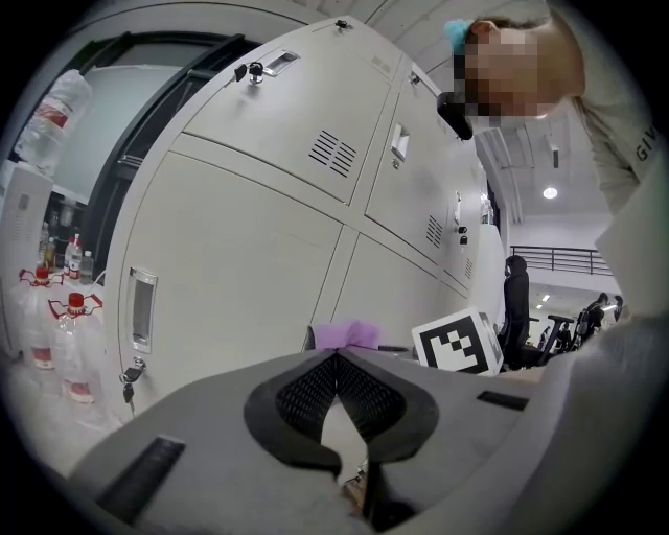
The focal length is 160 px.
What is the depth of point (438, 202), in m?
0.354
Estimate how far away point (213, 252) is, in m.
0.154
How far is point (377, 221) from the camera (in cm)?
26.0
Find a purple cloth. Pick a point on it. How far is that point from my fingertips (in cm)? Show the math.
Where the fingertips would meet: at (346, 339), depth ≈ 11.0 cm
Purple cloth: at (351, 333), depth ≈ 23.1 cm
Ahead = object depth - fingertip depth = 23.1 - 11.0 = 12.1 cm
Right of the fingertips ≈ 1.7 cm
Down from the fingertips ≈ 5.0 cm
Total distance = √(ahead² + right² + down²) = √(12.1² + 1.7² + 5.0²) = 13.2 cm
